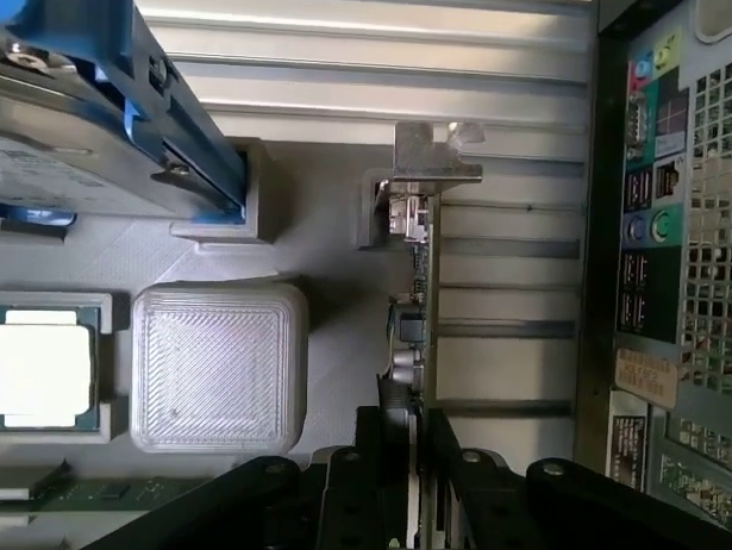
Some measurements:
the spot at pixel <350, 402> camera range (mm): 217
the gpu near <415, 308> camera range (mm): 148
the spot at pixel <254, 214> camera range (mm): 174
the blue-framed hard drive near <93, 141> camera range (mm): 96
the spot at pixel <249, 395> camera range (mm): 75
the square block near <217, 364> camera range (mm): 75
